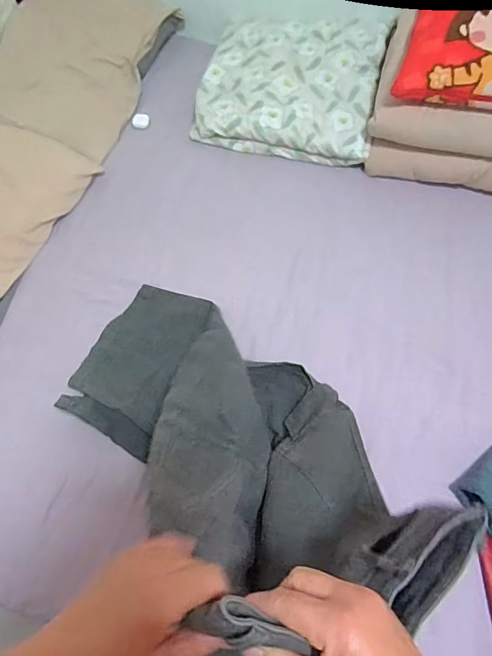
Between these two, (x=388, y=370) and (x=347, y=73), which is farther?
(x=347, y=73)

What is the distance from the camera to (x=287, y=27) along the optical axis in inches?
46.68

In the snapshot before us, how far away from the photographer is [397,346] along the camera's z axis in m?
0.876

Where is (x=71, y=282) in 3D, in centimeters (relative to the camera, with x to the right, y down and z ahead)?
(-38.6, -10.1, 97.6)

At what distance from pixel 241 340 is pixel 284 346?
0.291 ft

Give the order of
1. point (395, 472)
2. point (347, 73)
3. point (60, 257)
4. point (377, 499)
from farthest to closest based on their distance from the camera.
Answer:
point (347, 73) → point (60, 257) → point (395, 472) → point (377, 499)

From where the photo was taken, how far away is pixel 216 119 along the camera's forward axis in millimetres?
1099

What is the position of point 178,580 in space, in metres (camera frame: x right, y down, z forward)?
(-0.043, 0.163, 0.284)

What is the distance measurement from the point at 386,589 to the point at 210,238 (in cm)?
83.4

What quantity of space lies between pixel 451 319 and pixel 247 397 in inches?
17.92

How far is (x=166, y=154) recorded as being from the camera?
1155 millimetres

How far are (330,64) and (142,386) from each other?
925mm

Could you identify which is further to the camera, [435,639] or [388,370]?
[388,370]

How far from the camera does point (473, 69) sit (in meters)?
0.872

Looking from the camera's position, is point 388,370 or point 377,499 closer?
point 377,499

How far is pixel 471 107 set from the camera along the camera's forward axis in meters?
0.908

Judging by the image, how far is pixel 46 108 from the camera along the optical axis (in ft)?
3.666

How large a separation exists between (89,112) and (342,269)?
2.531 feet

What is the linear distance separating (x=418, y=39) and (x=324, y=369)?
70.5cm

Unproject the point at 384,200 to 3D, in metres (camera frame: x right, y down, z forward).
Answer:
(0.342, -0.314, 1.088)

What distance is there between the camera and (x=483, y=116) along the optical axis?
0.913 m

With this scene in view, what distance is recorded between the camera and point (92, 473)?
791mm

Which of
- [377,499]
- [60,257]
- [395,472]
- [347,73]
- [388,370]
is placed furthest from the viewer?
[347,73]
